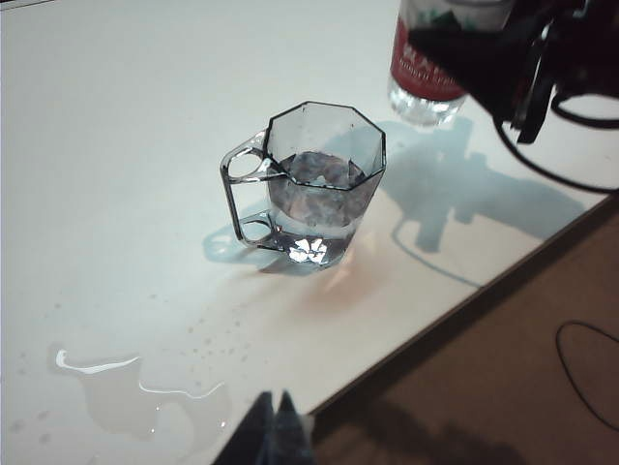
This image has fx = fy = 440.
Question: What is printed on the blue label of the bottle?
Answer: The label on the bottle is red with white lettering, not blue.

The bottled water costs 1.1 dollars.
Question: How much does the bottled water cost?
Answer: 1.1 dollars

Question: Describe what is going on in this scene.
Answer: A clear mug partly filled with water stands on a white table, with some spilled liquid nearby. At the upper right, a dark robotic gripper is at a clear bottle with a red label. A brown floor with a dark cable can be seen beyond the table's edge.

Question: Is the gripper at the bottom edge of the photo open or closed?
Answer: Closed, or nearly so

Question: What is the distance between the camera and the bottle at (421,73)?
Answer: 324 millimetres

